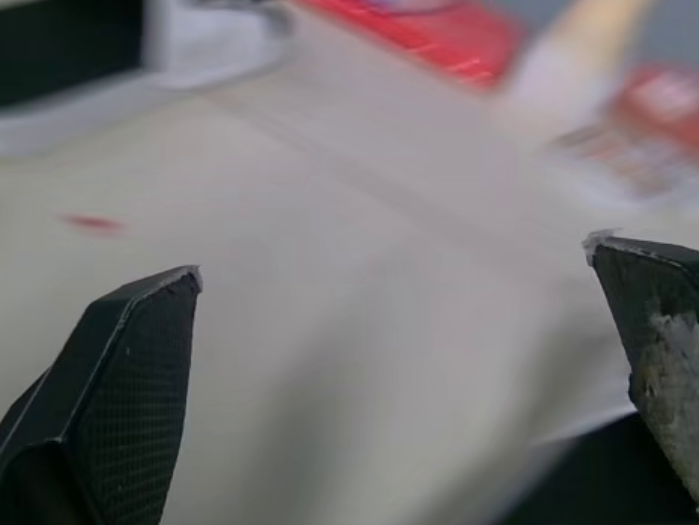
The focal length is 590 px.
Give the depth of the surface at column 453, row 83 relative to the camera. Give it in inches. It's about 18 in away.
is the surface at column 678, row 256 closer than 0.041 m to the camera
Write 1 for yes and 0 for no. 0
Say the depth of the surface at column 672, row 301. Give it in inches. 3 in from the camera.
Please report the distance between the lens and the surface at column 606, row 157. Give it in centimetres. The camera is 44 cm from the surface at column 606, row 157.
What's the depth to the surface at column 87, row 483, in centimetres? Estimated at 6 cm.
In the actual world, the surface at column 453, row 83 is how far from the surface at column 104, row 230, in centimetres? ~32 cm
